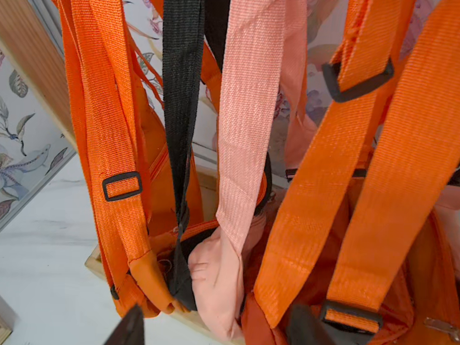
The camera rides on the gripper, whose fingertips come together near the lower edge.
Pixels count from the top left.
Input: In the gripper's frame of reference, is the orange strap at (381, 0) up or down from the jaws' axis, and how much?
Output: Up by 3.2 in
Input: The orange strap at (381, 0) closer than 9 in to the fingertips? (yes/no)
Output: Yes
